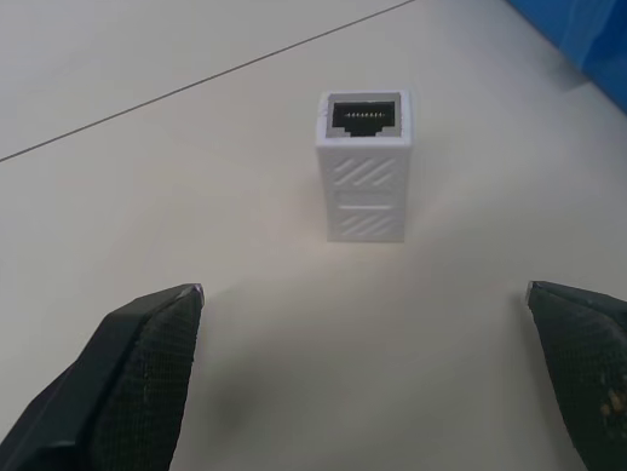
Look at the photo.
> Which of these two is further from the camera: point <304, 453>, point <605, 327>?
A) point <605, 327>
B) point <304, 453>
B
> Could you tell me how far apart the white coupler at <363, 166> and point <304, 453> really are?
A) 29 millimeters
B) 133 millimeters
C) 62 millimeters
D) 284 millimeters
C
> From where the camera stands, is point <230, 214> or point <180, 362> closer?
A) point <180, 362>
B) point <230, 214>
A
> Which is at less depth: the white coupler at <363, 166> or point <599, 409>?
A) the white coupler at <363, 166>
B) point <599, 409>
B
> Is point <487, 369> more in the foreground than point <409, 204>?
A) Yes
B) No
A
